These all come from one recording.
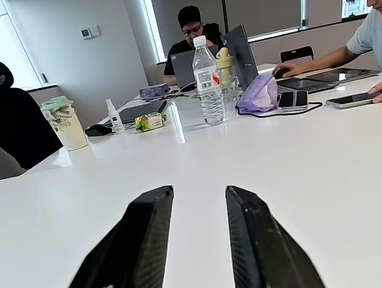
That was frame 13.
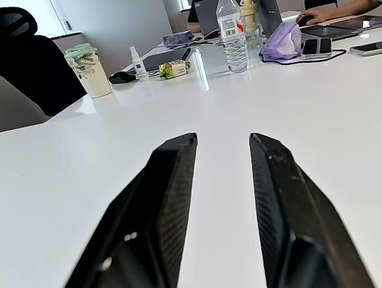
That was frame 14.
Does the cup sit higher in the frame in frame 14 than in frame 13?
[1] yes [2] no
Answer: 1
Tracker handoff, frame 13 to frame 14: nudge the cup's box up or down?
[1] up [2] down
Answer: 1
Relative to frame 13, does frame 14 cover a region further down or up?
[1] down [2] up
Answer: 1
